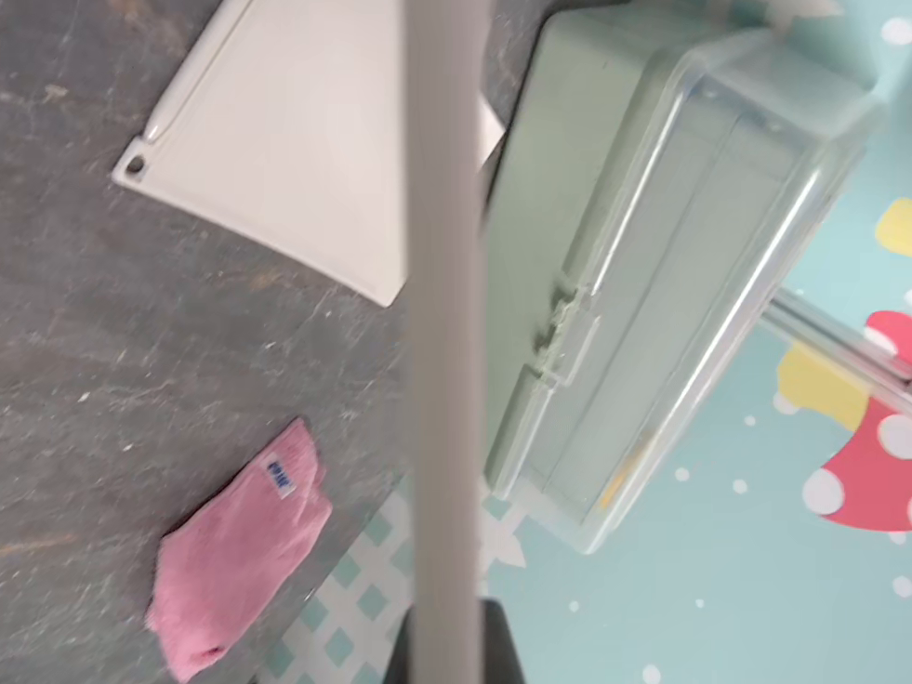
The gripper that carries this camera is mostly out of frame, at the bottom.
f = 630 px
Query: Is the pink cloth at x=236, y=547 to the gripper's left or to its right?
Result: My answer: left.
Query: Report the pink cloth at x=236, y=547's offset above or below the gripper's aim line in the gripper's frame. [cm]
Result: You'd move 25.7 centimeters down.
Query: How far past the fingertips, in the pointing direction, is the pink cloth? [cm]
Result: 25.0 centimeters ahead.
